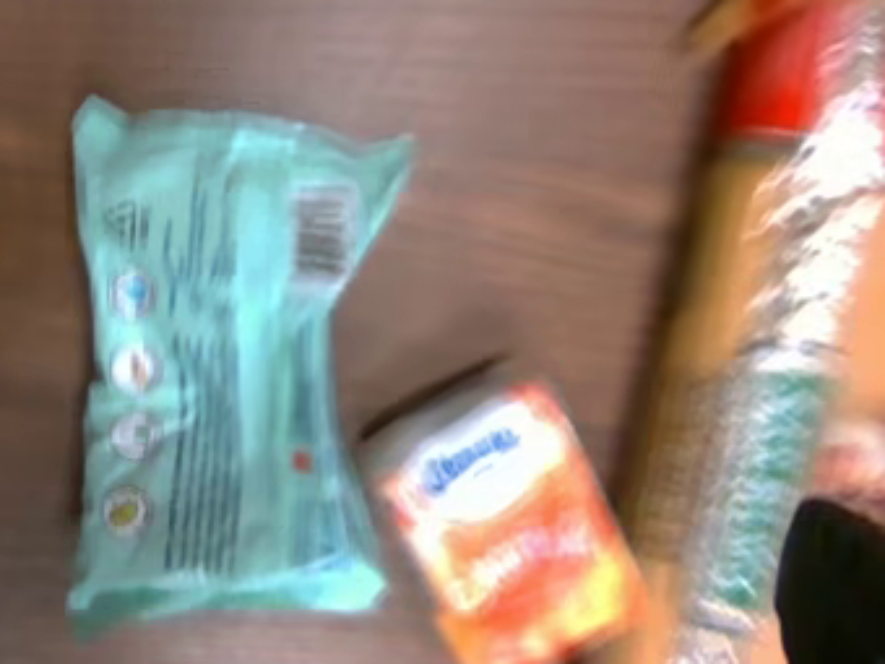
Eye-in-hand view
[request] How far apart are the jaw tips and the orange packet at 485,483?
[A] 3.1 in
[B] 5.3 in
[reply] B
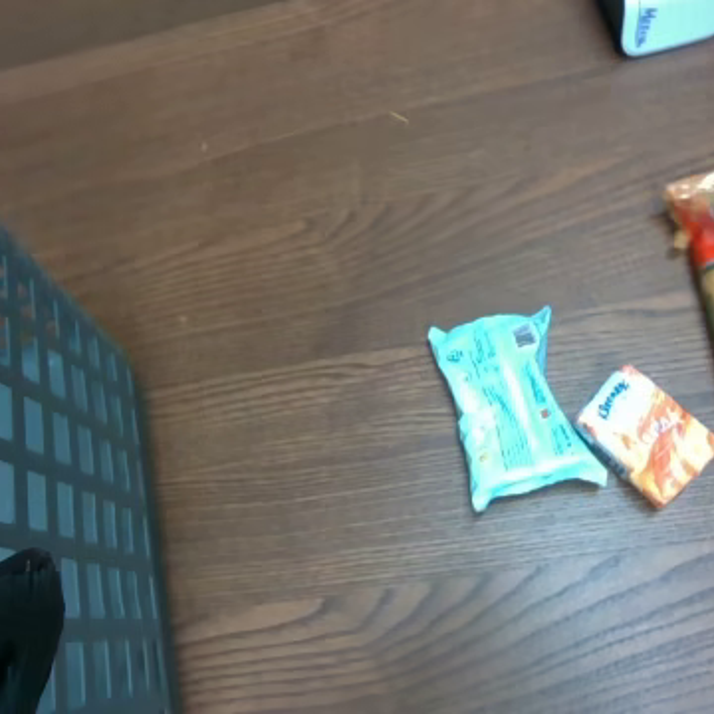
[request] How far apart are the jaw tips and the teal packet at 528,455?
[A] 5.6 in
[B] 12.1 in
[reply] B
